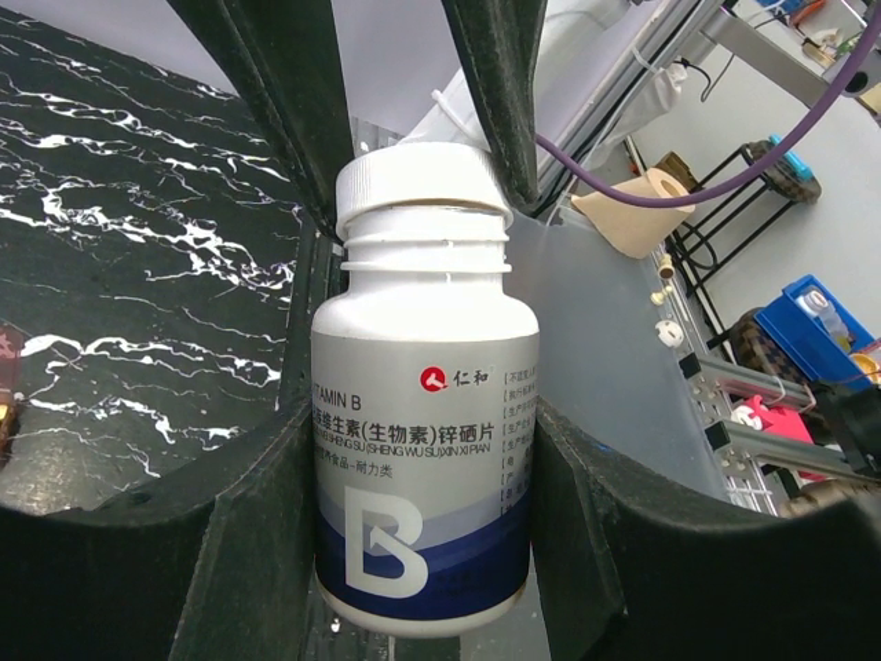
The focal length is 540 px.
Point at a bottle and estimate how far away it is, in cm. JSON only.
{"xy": [427, 354], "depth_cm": 9.8}
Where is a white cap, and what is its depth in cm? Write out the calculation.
Pixel: (410, 172)
Opposite edges: (337, 194), (496, 181)
Size in the image = √((496 - 337)² + (194 - 181)²) = 160 px
Physical size ≈ 3.3 cm
Depth = focal length · physical size / size in the image = 540 · 3.3 / 160 = 11.1 cm
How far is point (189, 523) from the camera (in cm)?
6.3
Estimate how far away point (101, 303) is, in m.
0.421
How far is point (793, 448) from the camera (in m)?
0.721
